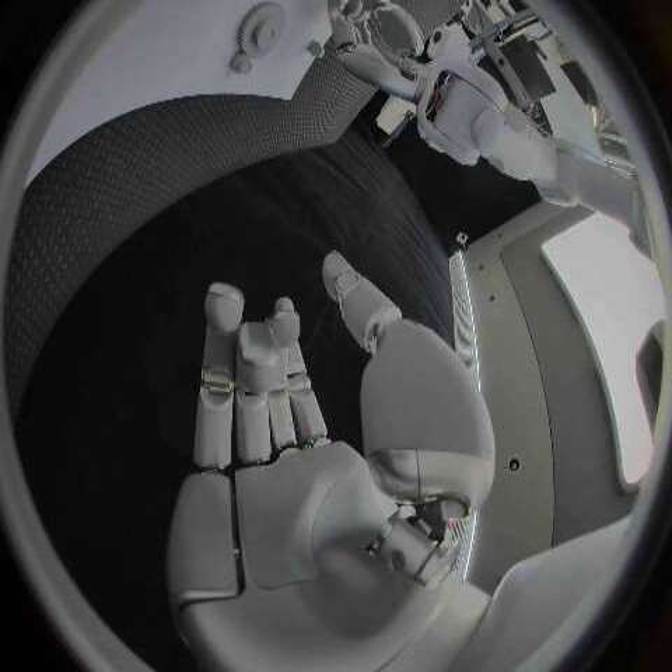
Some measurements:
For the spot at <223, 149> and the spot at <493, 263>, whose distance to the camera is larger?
The spot at <493, 263>.

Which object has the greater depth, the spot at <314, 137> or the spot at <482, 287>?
The spot at <482, 287>.

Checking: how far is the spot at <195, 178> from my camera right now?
21.9 cm.

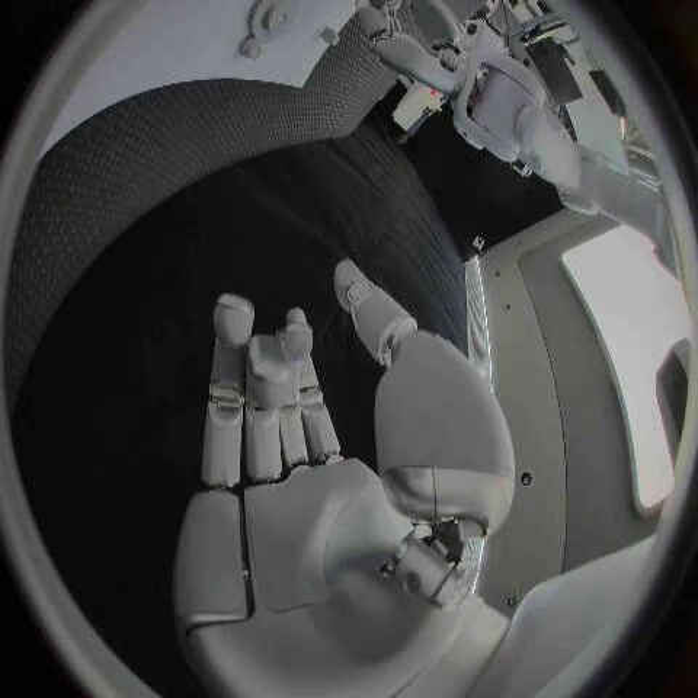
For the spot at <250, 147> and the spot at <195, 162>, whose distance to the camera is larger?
The spot at <250, 147>.

